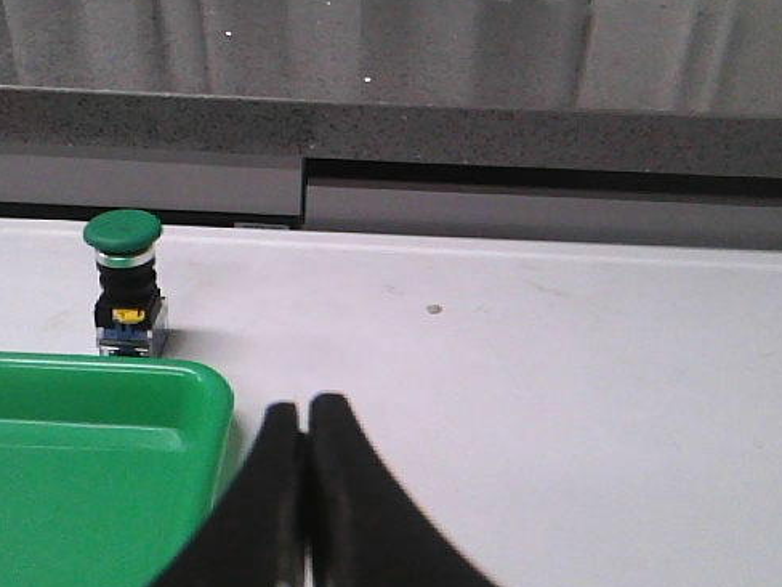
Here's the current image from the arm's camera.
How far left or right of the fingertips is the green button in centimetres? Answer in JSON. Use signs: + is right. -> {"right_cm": -9.6}
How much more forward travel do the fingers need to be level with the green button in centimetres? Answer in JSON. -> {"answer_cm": 26.6}
